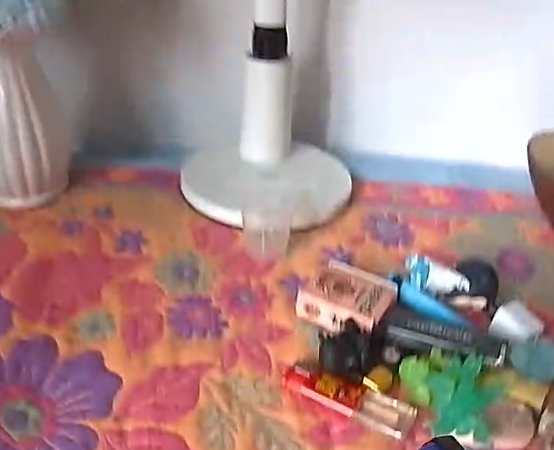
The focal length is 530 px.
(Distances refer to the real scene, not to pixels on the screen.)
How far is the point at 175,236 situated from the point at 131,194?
76 mm

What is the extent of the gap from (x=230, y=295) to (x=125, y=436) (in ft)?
0.427

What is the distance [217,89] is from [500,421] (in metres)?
0.423

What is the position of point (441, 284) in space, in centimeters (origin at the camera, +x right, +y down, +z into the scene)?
(11.1, 3.7, 34.3)

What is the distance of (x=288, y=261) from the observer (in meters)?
0.393

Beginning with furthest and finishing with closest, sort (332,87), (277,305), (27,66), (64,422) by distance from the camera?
1. (332,87)
2. (27,66)
3. (277,305)
4. (64,422)

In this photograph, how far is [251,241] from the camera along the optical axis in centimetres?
41.2

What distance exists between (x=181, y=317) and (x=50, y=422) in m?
0.111

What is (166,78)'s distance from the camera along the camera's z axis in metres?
0.540

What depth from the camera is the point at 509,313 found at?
1.055ft

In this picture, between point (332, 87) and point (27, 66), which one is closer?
point (27, 66)

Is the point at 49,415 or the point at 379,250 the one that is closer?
the point at 49,415

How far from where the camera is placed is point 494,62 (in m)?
0.554

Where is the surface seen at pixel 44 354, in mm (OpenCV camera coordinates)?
(-137, 76, 287)

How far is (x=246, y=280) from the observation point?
0.371 metres

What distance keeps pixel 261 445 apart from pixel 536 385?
0.569ft

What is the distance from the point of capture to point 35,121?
15.93 inches

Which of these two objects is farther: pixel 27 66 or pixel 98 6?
pixel 98 6

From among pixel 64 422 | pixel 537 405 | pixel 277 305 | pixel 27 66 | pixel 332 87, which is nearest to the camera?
pixel 64 422

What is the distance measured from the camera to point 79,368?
283mm

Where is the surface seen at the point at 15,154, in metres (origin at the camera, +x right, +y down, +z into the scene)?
(-0.214, -0.064, 0.401)

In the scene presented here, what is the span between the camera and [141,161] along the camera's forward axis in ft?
1.705

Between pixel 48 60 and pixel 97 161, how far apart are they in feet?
0.425
